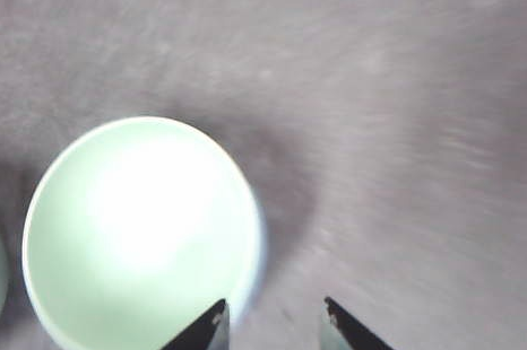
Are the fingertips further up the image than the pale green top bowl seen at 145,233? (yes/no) No.
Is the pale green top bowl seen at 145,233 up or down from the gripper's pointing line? Down.
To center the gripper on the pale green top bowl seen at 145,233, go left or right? Left.
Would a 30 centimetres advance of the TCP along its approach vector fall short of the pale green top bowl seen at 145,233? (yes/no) No.
